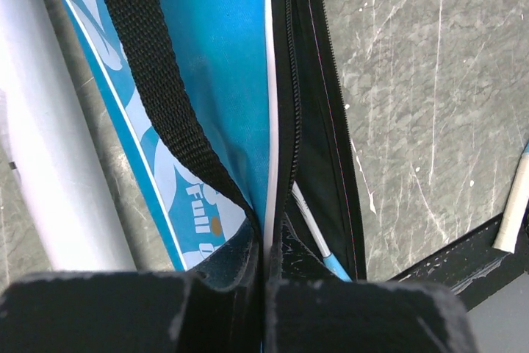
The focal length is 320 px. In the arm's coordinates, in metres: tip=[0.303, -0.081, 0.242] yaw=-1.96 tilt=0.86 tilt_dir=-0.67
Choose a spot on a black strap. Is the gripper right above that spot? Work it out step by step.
Black strap: pixel (137, 16)
Spot straight below the gripper: (219, 179)
Gap right in the picture ≈ -0.055 m
Gap up in the picture ≈ 0.079 m
Picture right, in the arm's axes = (cos(yaw), sin(yaw)) = (cos(-1.96), sin(-1.96)) = (-0.379, -0.925)
Picture up, in the arm's axes = (-sin(yaw), cos(yaw)) = (0.925, -0.379)
Move = gap right × picture right + gap up × picture up = -0.055 × (-0.379, -0.925) + 0.079 × (0.925, -0.379) = (0.094, 0.021) m
Goal = tip + move = (0.303, -0.081) + (0.094, 0.021) = (0.397, -0.060) m
Distance to move = √(0.094² + 0.021²) = 0.096 m
Lined up (within 0.02 m)? 0.096 ≥ 0.02, so no
